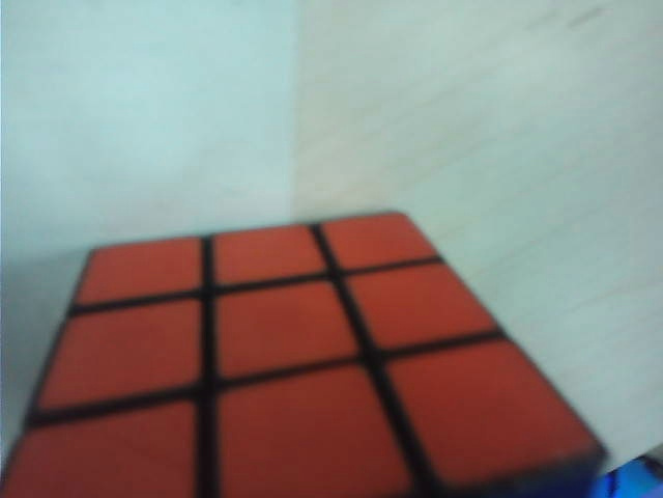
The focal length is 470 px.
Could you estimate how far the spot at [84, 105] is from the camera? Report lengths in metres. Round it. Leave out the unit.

0.07

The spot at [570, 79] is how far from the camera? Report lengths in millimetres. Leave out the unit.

92

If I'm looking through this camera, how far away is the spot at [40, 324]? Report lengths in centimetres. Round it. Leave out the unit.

9

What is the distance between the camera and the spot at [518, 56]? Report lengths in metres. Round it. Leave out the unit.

0.09

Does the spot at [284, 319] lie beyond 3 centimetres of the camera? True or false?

true

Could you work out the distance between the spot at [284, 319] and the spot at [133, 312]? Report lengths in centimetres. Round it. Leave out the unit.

2

